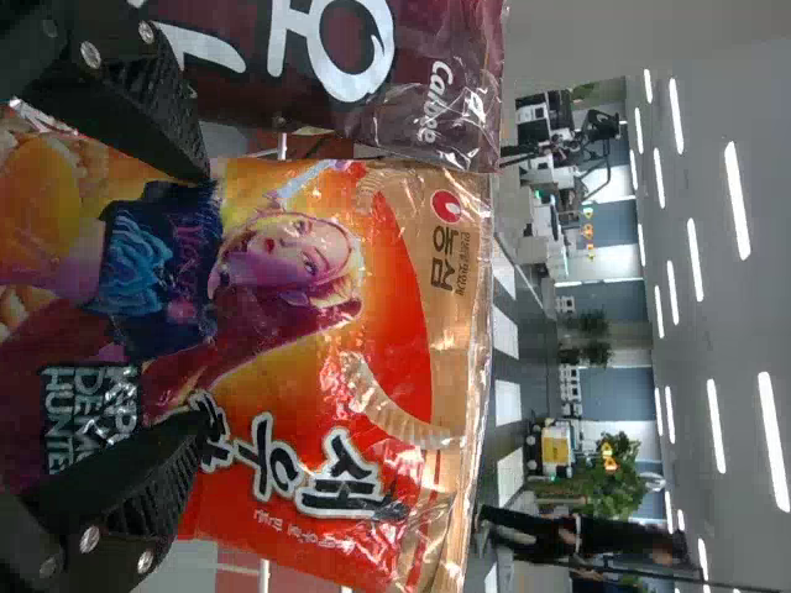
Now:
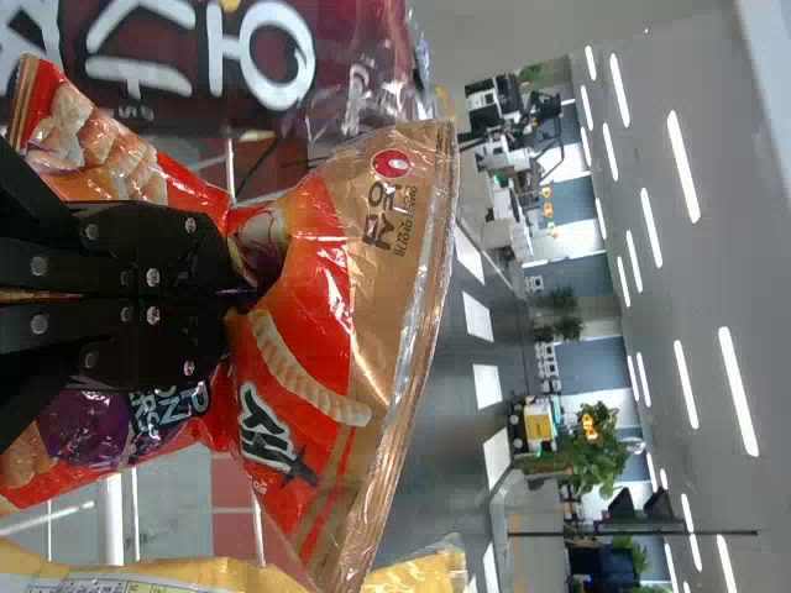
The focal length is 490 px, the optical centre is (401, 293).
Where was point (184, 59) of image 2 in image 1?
[241, 31]
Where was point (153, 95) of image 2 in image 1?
[201, 73]
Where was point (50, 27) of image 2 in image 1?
out of view
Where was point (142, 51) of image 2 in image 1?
[193, 19]
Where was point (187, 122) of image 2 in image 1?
[236, 108]
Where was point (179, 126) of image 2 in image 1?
[227, 112]
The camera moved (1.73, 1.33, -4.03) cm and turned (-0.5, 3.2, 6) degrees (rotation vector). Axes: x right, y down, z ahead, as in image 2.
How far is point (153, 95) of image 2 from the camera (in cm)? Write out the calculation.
Match in image 1: (201, 73)
Lens distortion: small
With the camera's turn undone = (201, 73) rotated by (0.5, -3.2, -6) degrees = (144, 86)
Parallax in x = 144 - 153 = -9 px, too small to triangulate
Depth: about 22.1 cm
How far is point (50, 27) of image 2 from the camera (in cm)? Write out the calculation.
Match in image 1: out of view, so can't triangulate
Depth: about 21.0 cm
